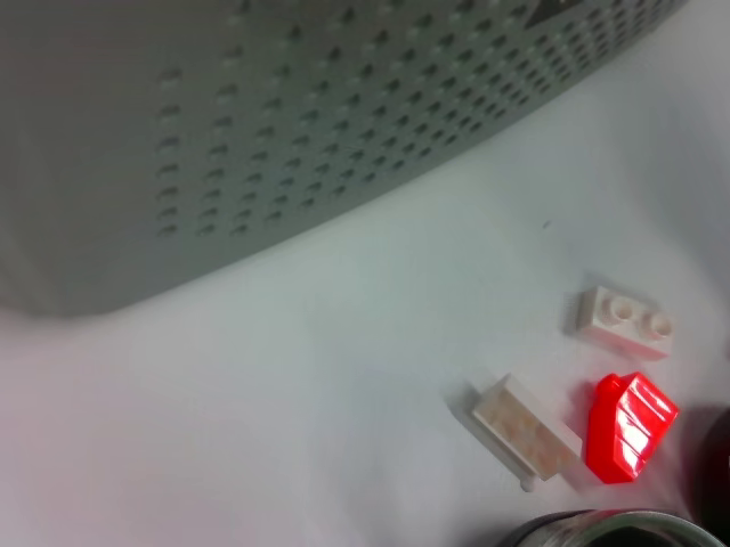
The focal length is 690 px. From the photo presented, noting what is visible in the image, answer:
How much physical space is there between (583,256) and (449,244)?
0.053 meters

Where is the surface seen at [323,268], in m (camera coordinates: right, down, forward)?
(-0.011, -0.003, 0.228)

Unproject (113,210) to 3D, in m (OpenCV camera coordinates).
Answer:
(-0.047, -0.013, 0.134)

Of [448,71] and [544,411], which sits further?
[544,411]

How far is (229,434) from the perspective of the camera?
7.99 inches

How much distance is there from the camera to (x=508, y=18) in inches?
6.09

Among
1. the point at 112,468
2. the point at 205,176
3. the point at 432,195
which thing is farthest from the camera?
the point at 432,195

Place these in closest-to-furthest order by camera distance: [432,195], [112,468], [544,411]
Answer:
[112,468], [544,411], [432,195]

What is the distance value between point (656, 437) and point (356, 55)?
0.166 m

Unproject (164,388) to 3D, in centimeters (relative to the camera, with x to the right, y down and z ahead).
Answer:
(-5.6, 3.2, 20.2)

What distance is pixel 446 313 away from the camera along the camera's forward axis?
235mm

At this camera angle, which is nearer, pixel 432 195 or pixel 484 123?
pixel 484 123

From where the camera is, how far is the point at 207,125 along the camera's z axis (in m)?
0.122

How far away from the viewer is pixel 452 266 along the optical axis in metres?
0.241

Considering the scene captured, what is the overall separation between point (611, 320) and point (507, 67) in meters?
0.103

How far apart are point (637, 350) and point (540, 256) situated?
0.153 feet

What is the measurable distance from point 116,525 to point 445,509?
9.5 cm

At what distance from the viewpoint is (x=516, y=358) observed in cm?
23.6

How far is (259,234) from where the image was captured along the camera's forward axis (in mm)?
196

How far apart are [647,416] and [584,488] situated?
0.031 metres

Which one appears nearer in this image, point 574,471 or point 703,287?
point 574,471

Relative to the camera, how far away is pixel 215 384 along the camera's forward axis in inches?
8.13

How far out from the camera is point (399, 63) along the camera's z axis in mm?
142
